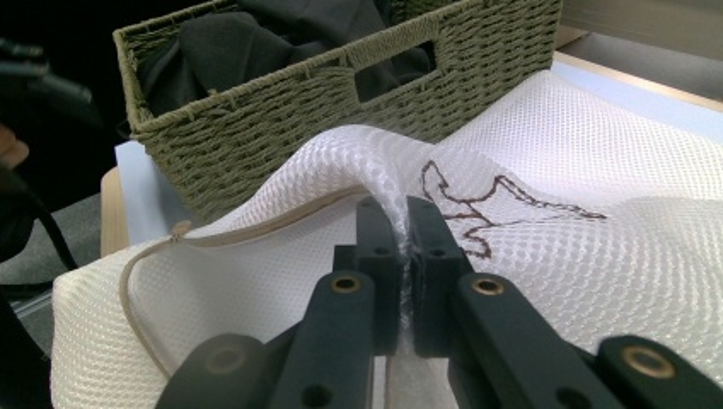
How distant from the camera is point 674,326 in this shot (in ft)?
0.488

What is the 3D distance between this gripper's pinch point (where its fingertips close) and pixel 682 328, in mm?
132

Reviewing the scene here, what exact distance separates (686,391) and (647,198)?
265 millimetres

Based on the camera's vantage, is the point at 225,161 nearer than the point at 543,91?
Yes

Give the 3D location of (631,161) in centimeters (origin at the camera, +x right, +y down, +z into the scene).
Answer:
(21.1, -3.3, 28.6)

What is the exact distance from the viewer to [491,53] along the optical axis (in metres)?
0.333

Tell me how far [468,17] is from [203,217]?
0.859 ft

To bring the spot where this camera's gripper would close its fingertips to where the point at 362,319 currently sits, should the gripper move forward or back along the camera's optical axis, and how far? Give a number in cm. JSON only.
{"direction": "back", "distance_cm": 4.9}

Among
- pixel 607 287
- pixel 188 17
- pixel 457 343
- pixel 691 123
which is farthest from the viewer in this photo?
pixel 188 17

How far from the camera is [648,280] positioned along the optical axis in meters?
0.158

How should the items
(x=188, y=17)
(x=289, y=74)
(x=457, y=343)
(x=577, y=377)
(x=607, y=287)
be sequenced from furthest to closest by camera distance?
(x=188, y=17), (x=289, y=74), (x=607, y=287), (x=457, y=343), (x=577, y=377)

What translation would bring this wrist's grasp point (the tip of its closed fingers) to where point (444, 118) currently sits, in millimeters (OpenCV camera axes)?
(67, -85, 227)

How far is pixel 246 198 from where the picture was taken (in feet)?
0.925

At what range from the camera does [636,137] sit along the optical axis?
0.298 m

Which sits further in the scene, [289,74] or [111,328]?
[289,74]

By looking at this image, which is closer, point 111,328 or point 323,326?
point 323,326

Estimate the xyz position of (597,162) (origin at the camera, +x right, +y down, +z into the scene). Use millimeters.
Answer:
(188, -33, 292)

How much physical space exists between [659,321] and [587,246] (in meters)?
0.039

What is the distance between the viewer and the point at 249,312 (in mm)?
205

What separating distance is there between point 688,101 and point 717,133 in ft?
0.160

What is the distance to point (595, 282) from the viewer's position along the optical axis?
0.163 metres

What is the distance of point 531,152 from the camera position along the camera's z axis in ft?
1.038

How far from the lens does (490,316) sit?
63 millimetres

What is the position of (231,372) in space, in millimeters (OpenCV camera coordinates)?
(-19, 24, 53)

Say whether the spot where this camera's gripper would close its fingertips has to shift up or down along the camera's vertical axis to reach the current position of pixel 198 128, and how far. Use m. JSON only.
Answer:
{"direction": "up", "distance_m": 0.055}

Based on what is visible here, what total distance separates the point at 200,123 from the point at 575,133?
0.298m

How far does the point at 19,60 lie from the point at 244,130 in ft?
0.524
